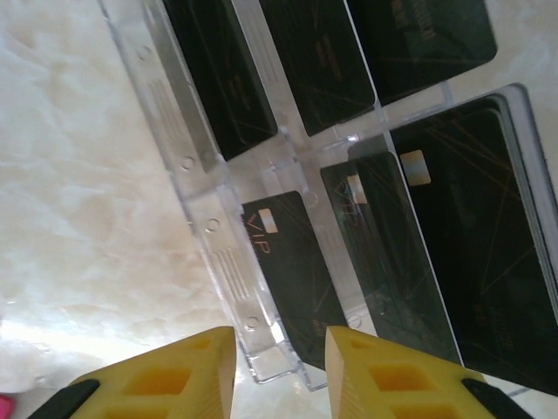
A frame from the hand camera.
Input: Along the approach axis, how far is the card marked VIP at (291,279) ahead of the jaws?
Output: 0.053 meters forward.
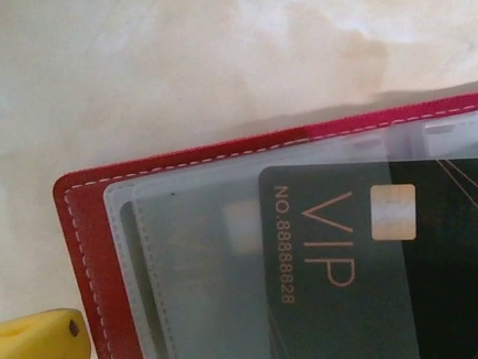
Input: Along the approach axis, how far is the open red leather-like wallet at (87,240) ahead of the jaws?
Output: 0.009 meters forward.
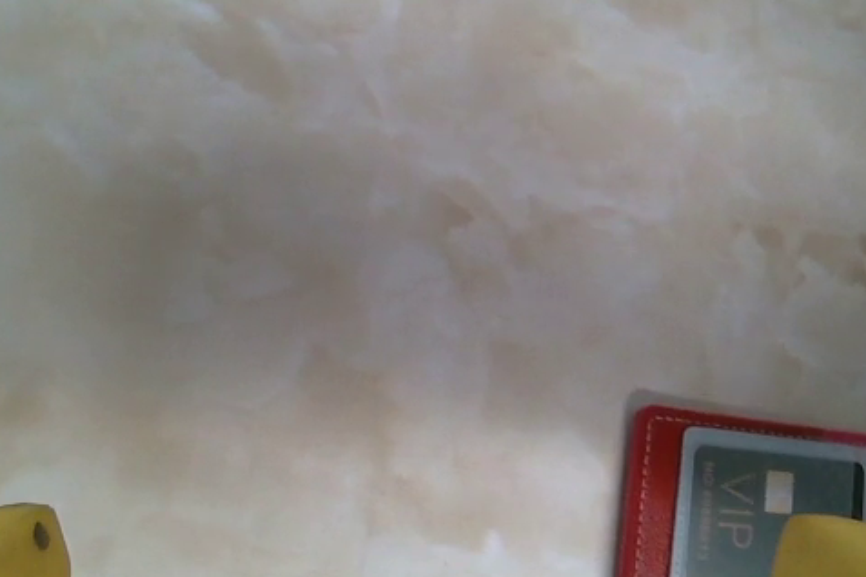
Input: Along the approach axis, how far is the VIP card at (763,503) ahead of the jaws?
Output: 0.077 meters forward.
